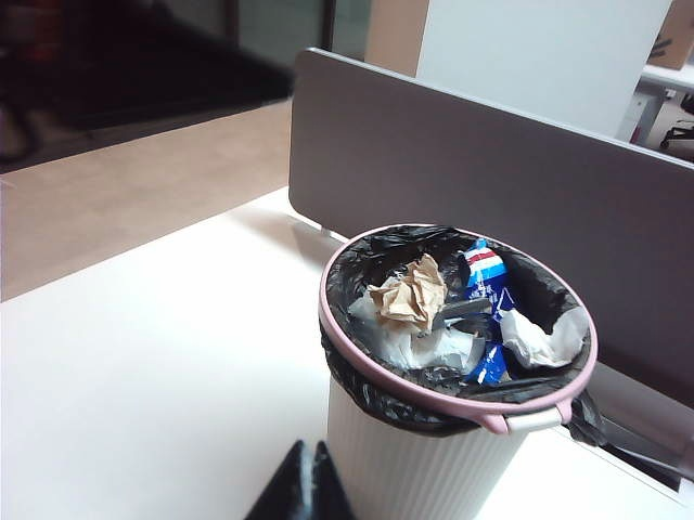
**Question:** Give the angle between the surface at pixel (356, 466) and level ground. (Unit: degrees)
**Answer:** 84

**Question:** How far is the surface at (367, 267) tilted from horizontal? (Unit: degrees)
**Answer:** 63

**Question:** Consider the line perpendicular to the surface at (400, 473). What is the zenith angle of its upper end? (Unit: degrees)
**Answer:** 83

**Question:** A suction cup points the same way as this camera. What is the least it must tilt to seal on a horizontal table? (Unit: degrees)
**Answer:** 56

